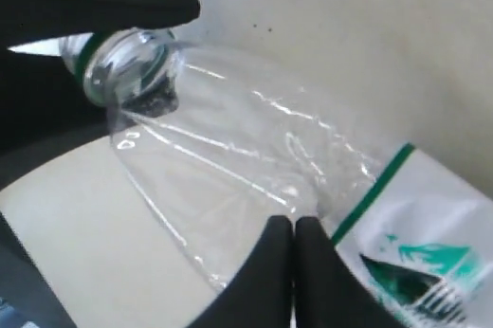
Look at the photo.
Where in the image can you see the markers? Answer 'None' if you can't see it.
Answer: None
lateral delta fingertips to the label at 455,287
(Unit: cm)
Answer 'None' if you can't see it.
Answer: 3.3 right
